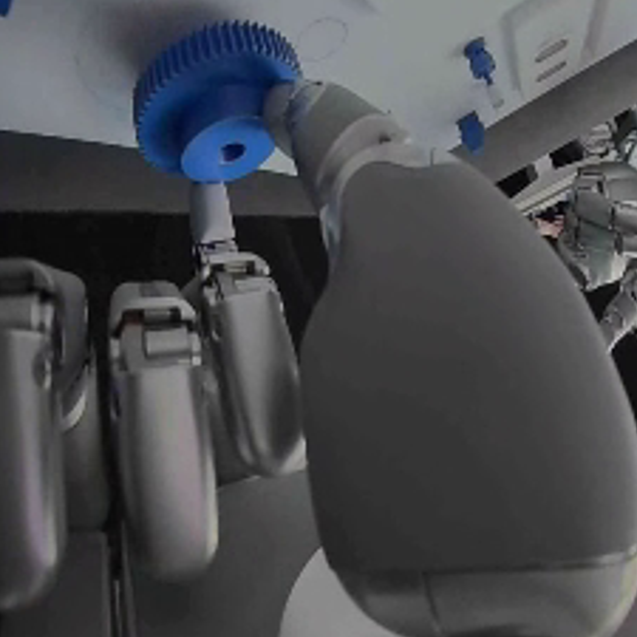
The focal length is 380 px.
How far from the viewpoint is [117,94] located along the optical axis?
116 mm

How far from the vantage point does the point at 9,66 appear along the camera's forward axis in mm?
82

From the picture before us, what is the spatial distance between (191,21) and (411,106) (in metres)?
0.16

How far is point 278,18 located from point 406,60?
84 millimetres

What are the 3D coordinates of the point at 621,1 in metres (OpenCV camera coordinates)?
(0.185, -0.144, 0.151)

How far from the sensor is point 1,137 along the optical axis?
111mm

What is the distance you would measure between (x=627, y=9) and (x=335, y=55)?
20.4 cm

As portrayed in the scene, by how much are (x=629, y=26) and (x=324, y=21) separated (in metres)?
0.25

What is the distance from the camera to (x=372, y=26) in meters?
0.14

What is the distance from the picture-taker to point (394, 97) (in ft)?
0.67

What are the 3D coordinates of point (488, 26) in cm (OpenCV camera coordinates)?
(8.9, -11.7, 16.0)

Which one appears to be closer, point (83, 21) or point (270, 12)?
point (83, 21)

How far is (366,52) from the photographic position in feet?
0.50

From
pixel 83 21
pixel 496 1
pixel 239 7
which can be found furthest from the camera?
pixel 496 1

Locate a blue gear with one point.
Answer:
(213, 103)

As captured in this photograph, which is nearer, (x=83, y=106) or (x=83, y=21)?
(x=83, y=21)

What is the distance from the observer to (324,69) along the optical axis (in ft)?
0.50

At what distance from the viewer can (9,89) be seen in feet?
0.29
